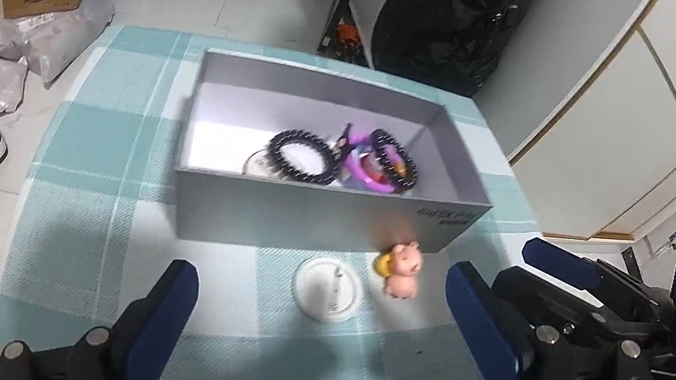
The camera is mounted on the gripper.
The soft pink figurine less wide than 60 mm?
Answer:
Yes.
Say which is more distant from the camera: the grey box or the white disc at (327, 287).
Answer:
grey box
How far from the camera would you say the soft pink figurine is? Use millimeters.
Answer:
193
